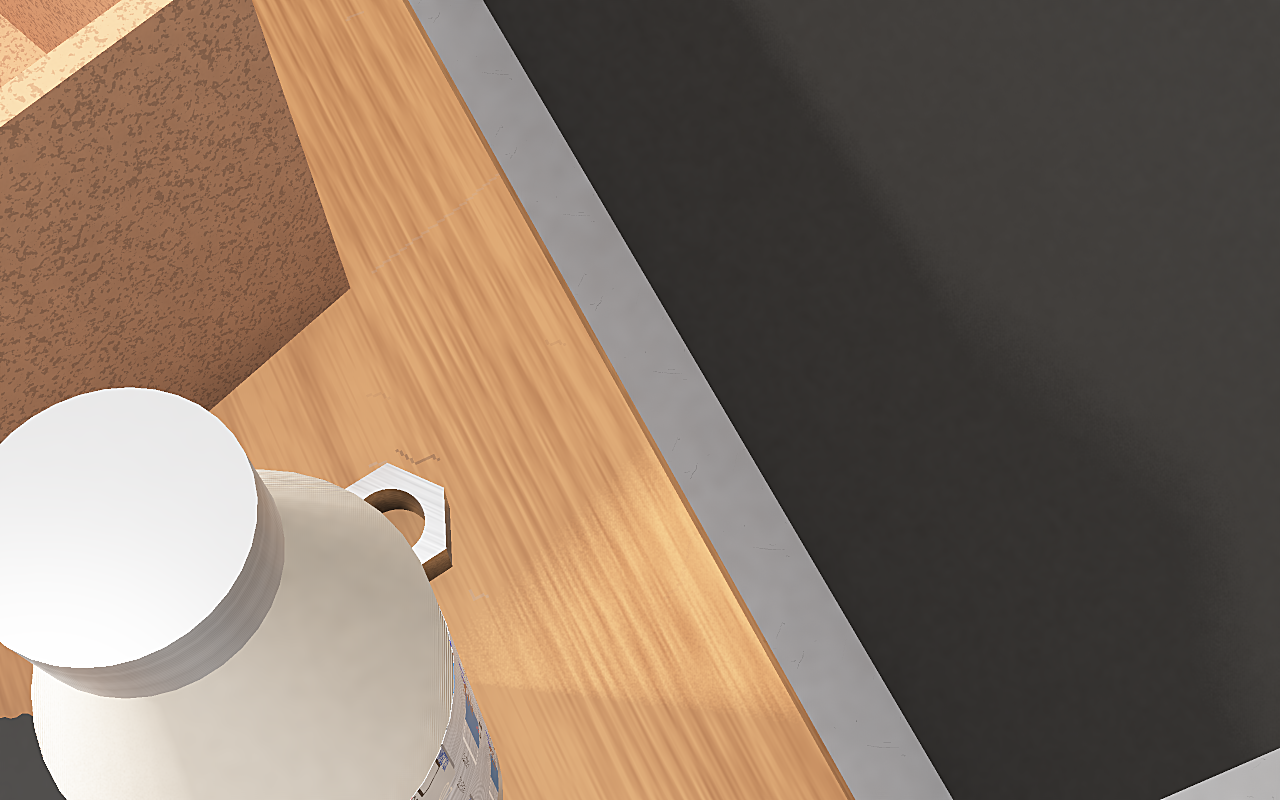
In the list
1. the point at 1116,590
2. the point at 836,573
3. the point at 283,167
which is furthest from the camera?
the point at 836,573

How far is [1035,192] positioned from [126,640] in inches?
17.53

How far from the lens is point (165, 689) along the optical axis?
0.143 metres

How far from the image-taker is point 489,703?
30.8 cm

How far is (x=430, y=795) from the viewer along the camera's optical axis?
20.6 centimetres

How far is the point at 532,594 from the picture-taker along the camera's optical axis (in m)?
0.319

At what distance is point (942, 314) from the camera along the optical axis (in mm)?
633

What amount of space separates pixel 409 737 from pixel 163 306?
0.491 feet

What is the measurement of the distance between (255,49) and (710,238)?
0.649 meters

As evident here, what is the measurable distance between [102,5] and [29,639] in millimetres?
213

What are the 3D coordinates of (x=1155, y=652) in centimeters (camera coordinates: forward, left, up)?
(58.1, -21.9, -10.7)

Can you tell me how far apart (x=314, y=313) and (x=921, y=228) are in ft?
1.135

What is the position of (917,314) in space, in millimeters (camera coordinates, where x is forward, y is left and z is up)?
(658, -134, 41)

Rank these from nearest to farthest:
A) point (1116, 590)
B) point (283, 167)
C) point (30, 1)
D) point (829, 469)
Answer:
point (283, 167) < point (30, 1) < point (1116, 590) < point (829, 469)

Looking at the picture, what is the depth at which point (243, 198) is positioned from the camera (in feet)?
0.959

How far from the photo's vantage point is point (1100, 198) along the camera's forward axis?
48.1cm

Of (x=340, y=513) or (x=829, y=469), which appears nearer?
(x=340, y=513)

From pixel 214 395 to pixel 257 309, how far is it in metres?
0.026

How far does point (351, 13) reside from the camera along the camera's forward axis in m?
0.391

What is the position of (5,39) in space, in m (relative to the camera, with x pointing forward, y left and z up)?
(0.381, 0.177, 0.100)

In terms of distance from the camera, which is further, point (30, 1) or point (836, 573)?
point (836, 573)

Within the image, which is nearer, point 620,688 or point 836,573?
point 620,688

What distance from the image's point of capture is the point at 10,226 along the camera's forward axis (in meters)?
0.244
